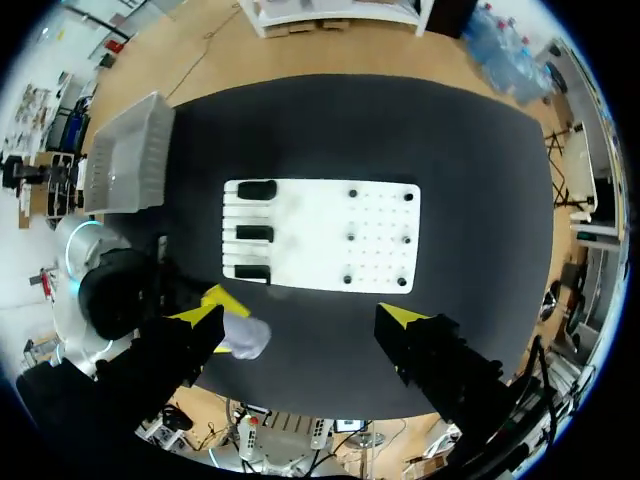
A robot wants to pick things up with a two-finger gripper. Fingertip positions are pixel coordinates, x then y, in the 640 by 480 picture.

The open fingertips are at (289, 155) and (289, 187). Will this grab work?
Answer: No

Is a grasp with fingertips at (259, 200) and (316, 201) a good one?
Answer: No

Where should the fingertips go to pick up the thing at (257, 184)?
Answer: [[260, 207], [261, 176]]

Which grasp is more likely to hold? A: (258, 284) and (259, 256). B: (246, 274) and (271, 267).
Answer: A

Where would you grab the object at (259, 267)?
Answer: [[257, 257], [257, 283]]

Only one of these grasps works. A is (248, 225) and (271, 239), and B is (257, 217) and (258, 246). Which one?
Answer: B

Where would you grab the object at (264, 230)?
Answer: [[259, 246], [260, 218]]

